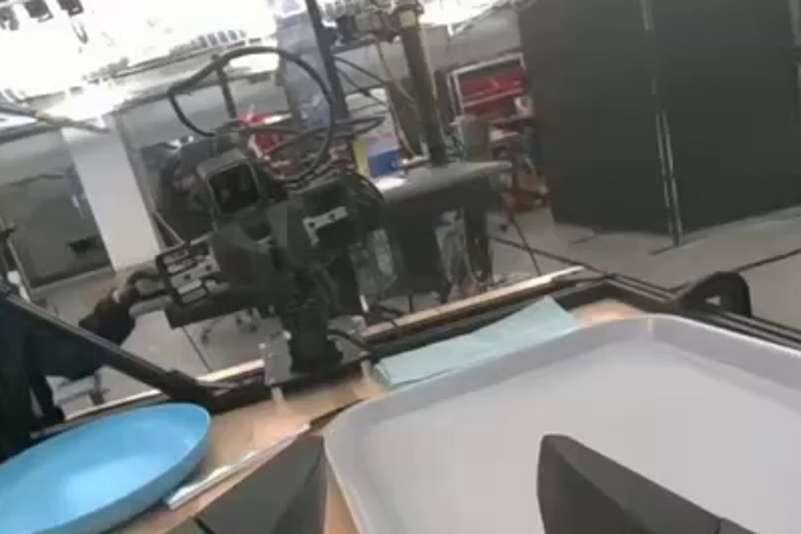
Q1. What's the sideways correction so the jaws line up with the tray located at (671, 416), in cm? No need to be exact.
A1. Right: 22 centimetres

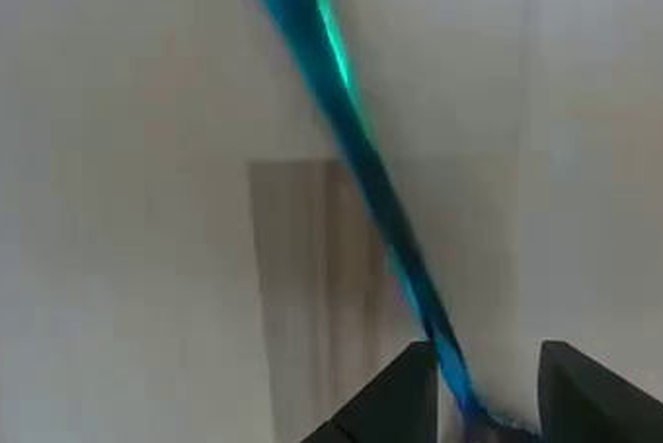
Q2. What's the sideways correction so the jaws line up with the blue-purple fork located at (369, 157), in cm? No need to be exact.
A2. Left: 2 centimetres

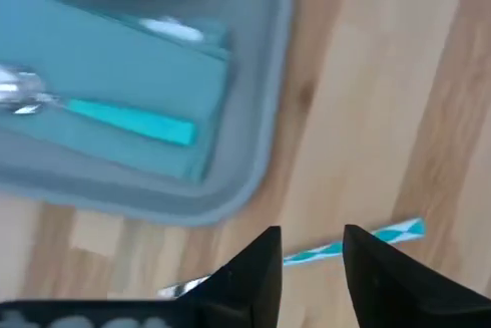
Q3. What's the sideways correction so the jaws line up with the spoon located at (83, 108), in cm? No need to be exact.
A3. Left: 18 centimetres

